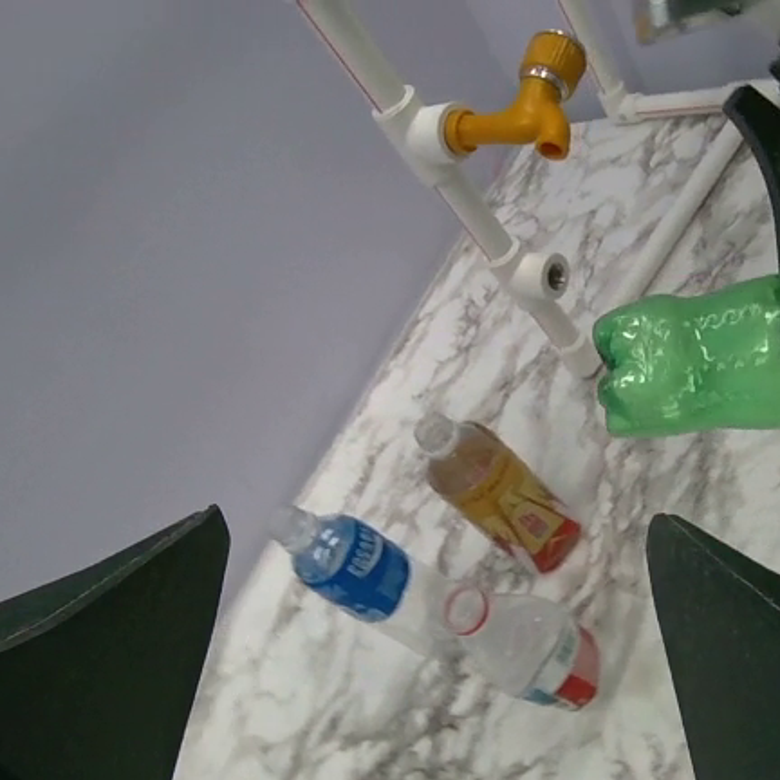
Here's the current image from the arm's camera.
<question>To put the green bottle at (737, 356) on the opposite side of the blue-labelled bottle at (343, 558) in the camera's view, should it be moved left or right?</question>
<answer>Left</answer>
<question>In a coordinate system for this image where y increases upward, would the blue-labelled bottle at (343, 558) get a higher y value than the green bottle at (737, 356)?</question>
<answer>No</answer>
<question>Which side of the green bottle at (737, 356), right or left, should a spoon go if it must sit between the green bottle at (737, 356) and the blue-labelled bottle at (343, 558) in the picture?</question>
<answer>Left</answer>
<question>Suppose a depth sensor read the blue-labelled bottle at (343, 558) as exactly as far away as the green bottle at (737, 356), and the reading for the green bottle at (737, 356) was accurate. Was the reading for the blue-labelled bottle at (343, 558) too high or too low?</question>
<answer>Too low</answer>
